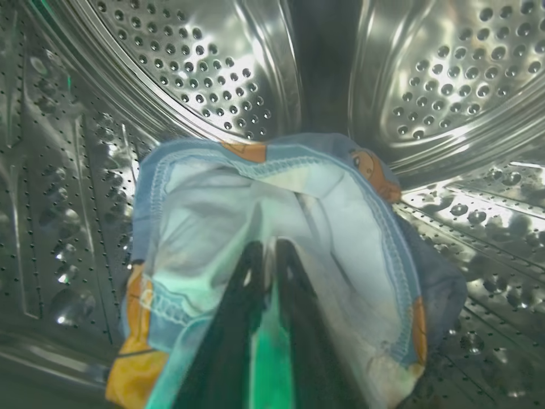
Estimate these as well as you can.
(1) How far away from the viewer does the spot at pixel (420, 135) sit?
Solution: about 10.3 inches
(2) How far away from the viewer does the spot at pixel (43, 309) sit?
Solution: about 6.9 inches
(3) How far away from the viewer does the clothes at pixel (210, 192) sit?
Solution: about 4.6 inches
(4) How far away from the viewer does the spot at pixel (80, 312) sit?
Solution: about 7.4 inches
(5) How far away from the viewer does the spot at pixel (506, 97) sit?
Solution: about 8.8 inches
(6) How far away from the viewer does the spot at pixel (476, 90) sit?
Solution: about 9.1 inches
